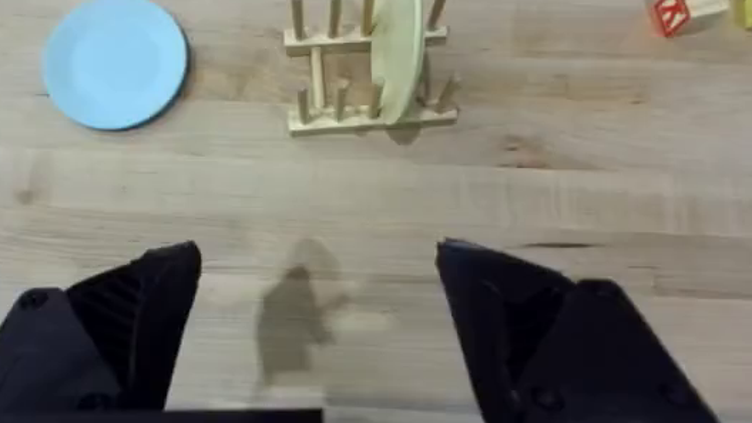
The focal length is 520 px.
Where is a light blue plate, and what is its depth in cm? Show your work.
Pixel: (114, 54)
Opposite edges: (43, 62), (185, 62)
Apparent size = 185 − 43 = 142 px
Physical size ≈ 11.5 cm
Distance = focal length × physical size ÷ apparent size = 520 × 11.5 ÷ 142 = 42.1 cm
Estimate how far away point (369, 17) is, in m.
0.380
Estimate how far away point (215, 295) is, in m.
0.384
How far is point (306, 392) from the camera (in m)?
0.370
